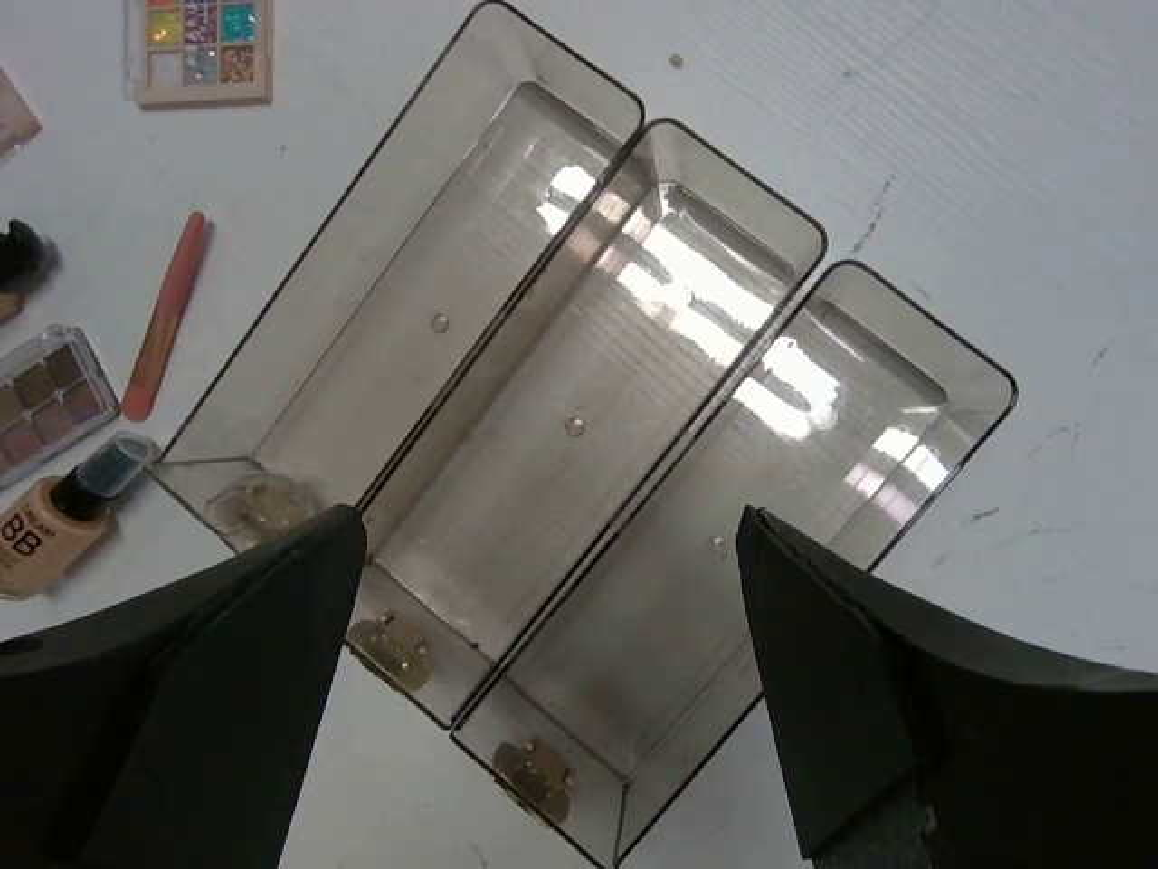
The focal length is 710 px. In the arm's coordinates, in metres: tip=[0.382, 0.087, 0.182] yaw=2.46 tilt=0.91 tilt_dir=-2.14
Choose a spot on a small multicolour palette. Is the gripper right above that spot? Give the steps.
Small multicolour palette: at (203, 53)
Spot straight below the gripper: (617, 488)
Gap right in the picture: about -0.202 m
Gap up in the picture: about 0.207 m
Picture right, in the arm's axes = (cos(yaw), sin(yaw)) = (cos(2.46), sin(2.46)) = (-0.777, 0.630)
Picture up, in the arm's axes = (-sin(yaw), cos(yaw)) = (-0.630, -0.777)
Move = gap right * picture right + gap up * picture up = -0.202 * (-0.777, 0.630) + 0.207 * (-0.630, -0.777) = (0.027, -0.288) m
Target = tip + move = (0.382, 0.087) + (0.027, -0.288) = (0.409, -0.201) m
Length of the move = sqrt(0.027^2 + (-0.288)^2) = 0.289 m
Lined up (within 0.02 m)? 0.289 >= 0.02, so no
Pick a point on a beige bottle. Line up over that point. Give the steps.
Beige bottle: at (62, 515)
Spot straight below the gripper: (617, 488)
Gap right in the picture: about -0.256 m
Gap up in the picture: about -0.017 m
Picture right, in the arm's axes = (cos(yaw), sin(yaw)) = (cos(2.46), sin(2.46)) = (-0.777, 0.630)
Picture up, in the arm's axes = (-sin(yaw), cos(yaw)) = (-0.630, -0.777)
Move = gap right * picture right + gap up * picture up = -0.256 * (-0.777, 0.630) + (-0.017) * (-0.630, -0.777) = (0.210, -0.148) m
Target = tip + move = (0.382, 0.087) + (0.210, -0.148) = (0.592, -0.061) m
Length of the move = sqrt(0.210^2 + (-0.148)^2) = 0.257 m
Lined up before the move (within 0.02 m)? 0.257 >= 0.02, so no
